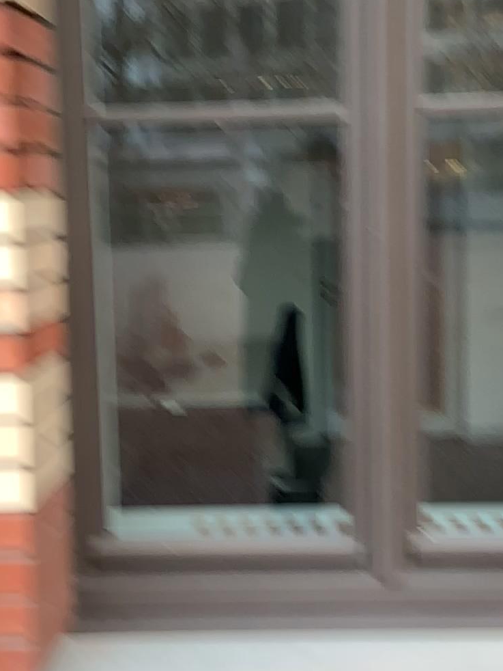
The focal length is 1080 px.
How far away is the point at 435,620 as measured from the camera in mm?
1876

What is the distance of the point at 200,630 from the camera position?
1.88 meters

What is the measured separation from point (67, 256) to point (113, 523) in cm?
54

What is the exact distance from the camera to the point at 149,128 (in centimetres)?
188

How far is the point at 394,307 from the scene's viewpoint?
6.04ft

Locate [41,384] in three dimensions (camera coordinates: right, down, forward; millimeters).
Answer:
(-325, 75, 1697)

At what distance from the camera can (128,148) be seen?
1893 millimetres

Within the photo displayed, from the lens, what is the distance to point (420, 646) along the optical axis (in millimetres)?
1800

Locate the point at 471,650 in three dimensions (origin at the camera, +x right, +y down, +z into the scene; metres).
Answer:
(0.36, 0.52, 1.78)

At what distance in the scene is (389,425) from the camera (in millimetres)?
1859

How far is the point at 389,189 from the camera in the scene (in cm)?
181

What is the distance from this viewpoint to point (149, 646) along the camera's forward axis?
1.85m

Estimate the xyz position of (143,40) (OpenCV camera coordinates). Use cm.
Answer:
(-19, -51, 187)
